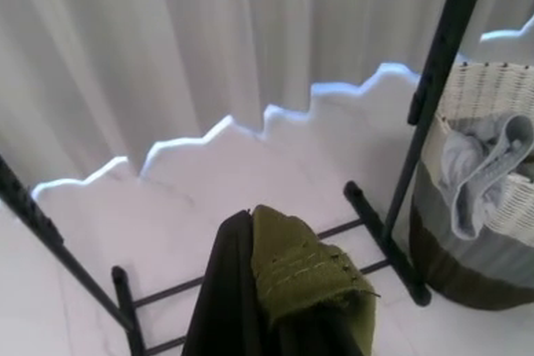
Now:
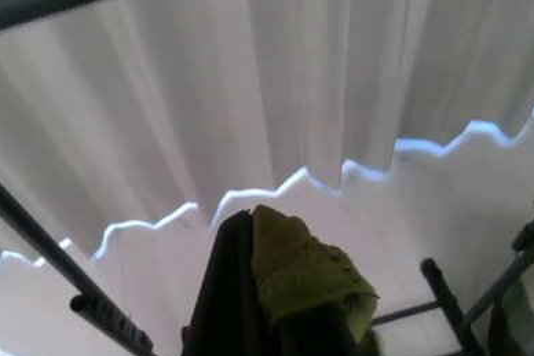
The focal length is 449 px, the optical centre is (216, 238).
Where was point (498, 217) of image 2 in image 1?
hidden
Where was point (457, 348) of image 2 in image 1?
[381, 258]
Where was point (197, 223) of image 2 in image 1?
[127, 175]
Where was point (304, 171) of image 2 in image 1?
[230, 118]
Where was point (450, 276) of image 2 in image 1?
[371, 195]
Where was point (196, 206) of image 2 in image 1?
[126, 159]
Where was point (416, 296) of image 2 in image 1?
[341, 216]
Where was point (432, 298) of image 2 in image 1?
[356, 217]
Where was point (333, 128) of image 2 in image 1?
[248, 63]
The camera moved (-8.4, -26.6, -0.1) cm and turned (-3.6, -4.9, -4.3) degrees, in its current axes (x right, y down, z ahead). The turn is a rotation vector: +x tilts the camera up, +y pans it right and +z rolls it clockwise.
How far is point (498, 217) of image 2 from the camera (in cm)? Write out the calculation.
Match in image 1: hidden, so can't triangulate
Estimated depth ~ 131.8 cm
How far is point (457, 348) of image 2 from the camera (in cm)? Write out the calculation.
Match in image 1: (381, 258)
Lens distortion: small
Corrected for the turn = (381, 258) rotated by (3.6, 4.9, 4.3) degrees = (425, 244)
Disparity in y = 244 - 348 = -104 px
Pixels from centre = 244 - 238 = 6 px
Depth = (focal length * move down - pixels from centre * move ahead) / disparity = (449 * (-26.6) - 6 * (-0.1)) / (-104) = (-11943.4 - (-0.6)) / (-104) = -11942.8 / (-104) = 114.8 cm
